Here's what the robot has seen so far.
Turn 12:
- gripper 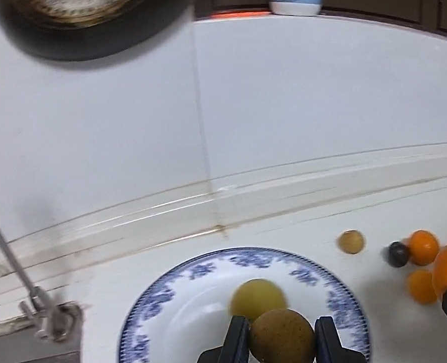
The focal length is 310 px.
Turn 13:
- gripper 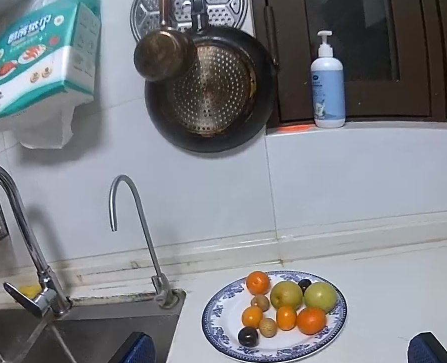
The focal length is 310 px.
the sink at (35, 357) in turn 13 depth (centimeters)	44
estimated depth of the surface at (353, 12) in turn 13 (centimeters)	53
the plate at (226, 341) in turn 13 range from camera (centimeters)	38
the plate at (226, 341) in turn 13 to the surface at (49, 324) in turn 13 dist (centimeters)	43
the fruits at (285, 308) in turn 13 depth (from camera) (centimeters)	39
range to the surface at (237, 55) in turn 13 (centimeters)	47
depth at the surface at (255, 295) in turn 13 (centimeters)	48
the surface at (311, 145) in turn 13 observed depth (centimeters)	54
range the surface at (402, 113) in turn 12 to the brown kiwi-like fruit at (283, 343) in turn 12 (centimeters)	40
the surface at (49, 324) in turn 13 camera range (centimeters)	54
